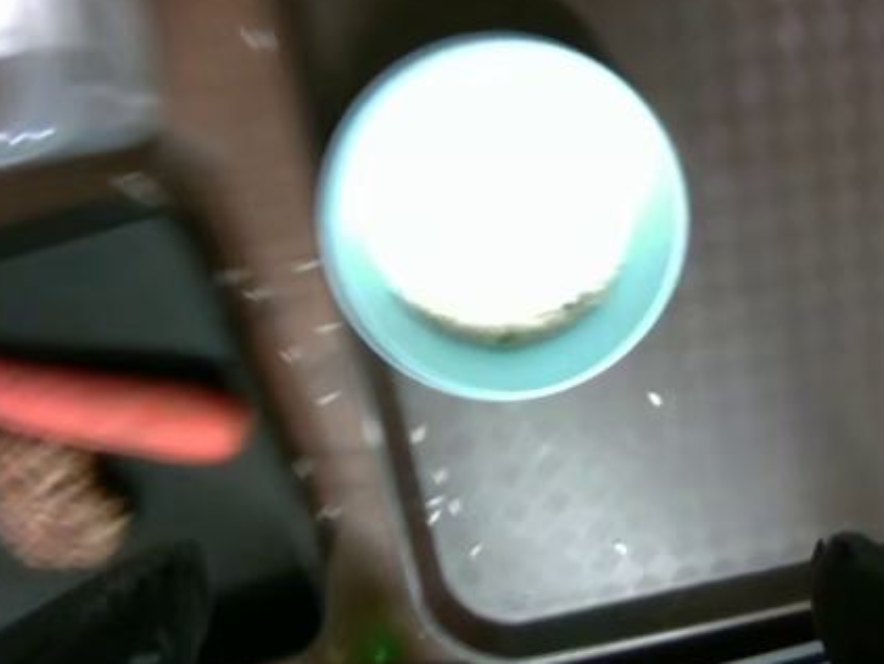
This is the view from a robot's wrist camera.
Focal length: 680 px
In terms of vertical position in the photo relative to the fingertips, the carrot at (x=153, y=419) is further up.
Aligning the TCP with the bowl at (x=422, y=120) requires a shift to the left.
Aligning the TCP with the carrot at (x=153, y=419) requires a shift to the left.
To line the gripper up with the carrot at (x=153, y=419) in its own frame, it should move 0.135 metres left and 0.071 metres down.
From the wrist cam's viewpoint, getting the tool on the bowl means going up.
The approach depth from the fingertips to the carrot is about 0.143 metres.
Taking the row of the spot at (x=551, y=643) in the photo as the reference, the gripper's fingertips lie above it.
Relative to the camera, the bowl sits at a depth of 0.229 metres.
